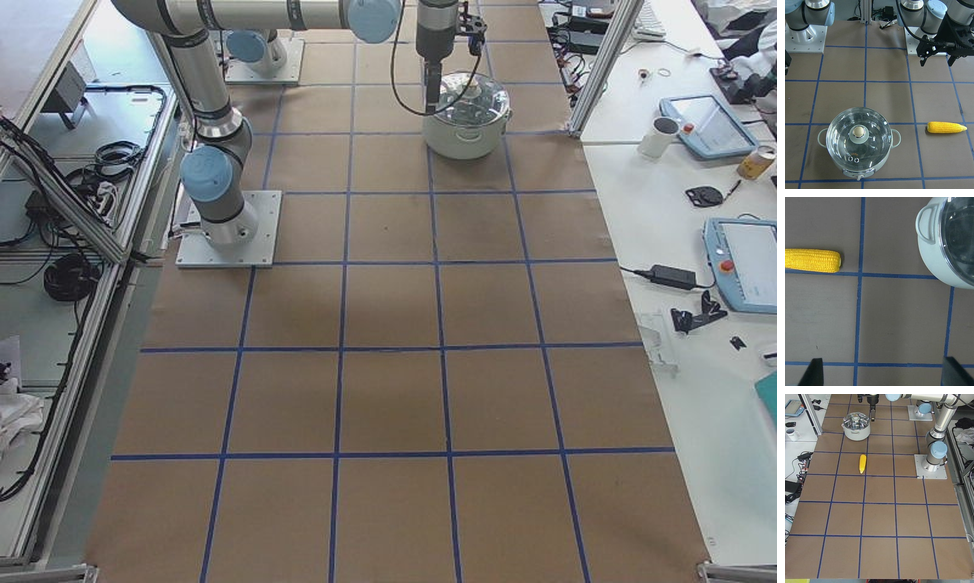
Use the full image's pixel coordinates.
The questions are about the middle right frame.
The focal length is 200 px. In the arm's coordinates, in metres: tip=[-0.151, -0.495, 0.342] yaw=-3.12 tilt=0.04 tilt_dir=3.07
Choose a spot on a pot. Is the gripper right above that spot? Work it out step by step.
Pot: at (933, 252)
Spot straight below the gripper: (865, 299)
Offset right in the image ~ 0.133 m
Offset up in the image ~ 0.107 m
Image right, in the arm's axes = (cos(yaw), sin(yaw)) = (cos(-3.12), sin(-3.12)) = (-1.000, -0.022)
Image up, in the arm's axes = (-sin(yaw), cos(yaw)) = (0.022, -1.000)
Move = offset right * image right + offset up * image up = 0.133 * (-1.000, -0.022) + 0.107 * (0.022, -1.000) = (-0.131, -0.110) m
New position = tip + move = (-0.151, -0.495) + (-0.131, -0.110) = (-0.282, -0.605) m
Length of the move = sqrt((-0.131)**2 + (-0.110)**2) = 0.171 m
Lined up (within 0.02 m)? 0.171 >= 0.02, so no
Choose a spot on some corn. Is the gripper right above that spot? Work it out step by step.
Corn: at (803, 260)
Spot straight below the gripper: (865, 299)
Offset right in the image ~ -0.139 m
Offset up in the image ~ 0.097 m
Image right, in the arm's axes = (cos(yaw), sin(yaw)) = (cos(-3.12), sin(-3.12)) = (-1.000, -0.022)
Image up, in the arm's axes = (-sin(yaw), cos(yaw)) = (0.022, -1.000)
Move = offset right * image right + offset up * image up = -0.139 * (-1.000, -0.022) + 0.097 * (0.022, -1.000) = (0.141, -0.094) m
New position = tip + move = (-0.151, -0.495) + (0.141, -0.094) = (-0.010, -0.589) m
Length of the move = sqrt(0.141**2 + (-0.094)**2) = 0.169 m
Lined up (within 0.02 m)? 0.169 >= 0.02, so no
